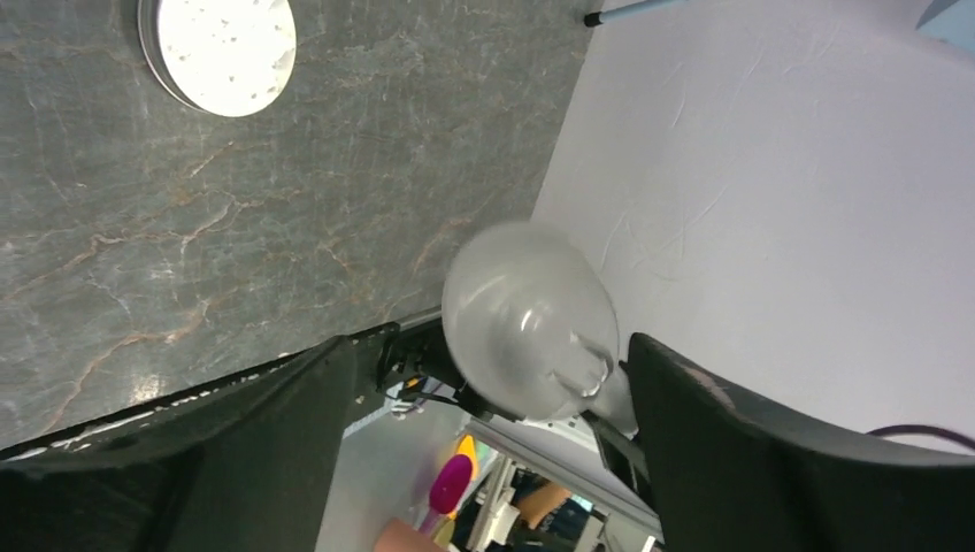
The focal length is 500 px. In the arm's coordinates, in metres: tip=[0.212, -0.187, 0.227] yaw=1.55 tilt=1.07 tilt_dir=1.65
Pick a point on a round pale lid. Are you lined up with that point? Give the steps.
Round pale lid: pixel (219, 53)
Spot straight below the gripper: (66, 153)
Offset right in the image ≈ 0.083 m
Offset up in the image ≈ 0.020 m
Image right, in the arm's axes = (cos(yaw), sin(yaw)) = (cos(1.55), sin(1.55)) = (0.021, 1.000)
Image up, in the arm's axes = (-sin(yaw), cos(yaw)) = (-1.000, 0.021)
Move = offset right · image right + offset up · image up = 0.083 · (0.021, 1.000) + 0.020 · (-1.000, 0.021) = (-0.018, 0.083) m
Goal = tip + move = (0.212, -0.187) + (-0.018, 0.083) = (0.194, -0.104) m
Distance to move = √((-0.018)² + 0.083²) = 0.085 m
Lined up (within 0.02 m)? 0.085 ≥ 0.02, so no
